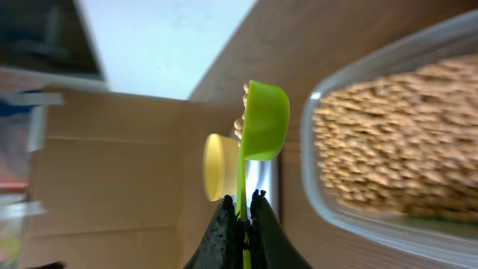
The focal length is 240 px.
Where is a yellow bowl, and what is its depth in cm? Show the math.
Location: (221, 148)
Edges: (218, 198), (222, 136)
Span in pixels = √((222 − 218)² + (198 − 136)²) = 62 px
True span ≈ 10.3 cm
Distance = focal length × true span ÷ span in pixels = 240 × 10.3 ÷ 62 = 39.9 cm
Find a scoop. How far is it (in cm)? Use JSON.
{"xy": [267, 107], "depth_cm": 12.1}
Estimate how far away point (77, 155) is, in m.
1.009
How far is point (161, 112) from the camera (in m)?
1.161
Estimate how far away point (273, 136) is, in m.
0.121
